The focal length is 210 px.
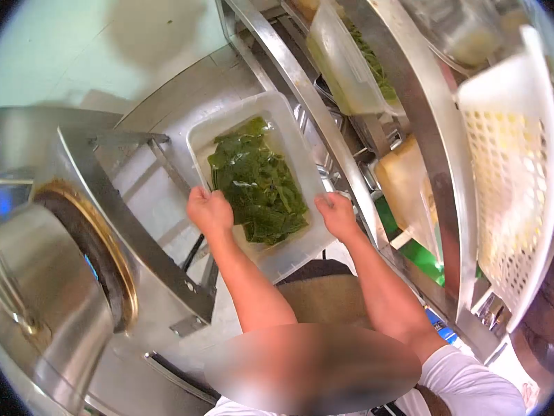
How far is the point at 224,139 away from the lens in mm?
501

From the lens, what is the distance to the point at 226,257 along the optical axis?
336mm

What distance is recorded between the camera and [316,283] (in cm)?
52.8

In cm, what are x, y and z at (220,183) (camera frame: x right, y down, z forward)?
(-14.5, -6.2, 53.4)

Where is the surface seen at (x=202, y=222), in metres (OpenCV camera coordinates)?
(-0.128, 0.026, 0.351)

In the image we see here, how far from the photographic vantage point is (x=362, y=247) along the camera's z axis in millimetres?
373

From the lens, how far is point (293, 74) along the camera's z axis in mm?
378

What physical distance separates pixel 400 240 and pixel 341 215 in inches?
9.31

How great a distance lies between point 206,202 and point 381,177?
377 millimetres

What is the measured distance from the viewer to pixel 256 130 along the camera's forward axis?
0.506 meters

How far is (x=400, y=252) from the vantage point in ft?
1.667

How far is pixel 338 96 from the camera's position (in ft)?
1.236

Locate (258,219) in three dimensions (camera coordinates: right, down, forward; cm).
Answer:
(-5.0, 3.1, 57.2)

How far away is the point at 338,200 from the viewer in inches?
16.63
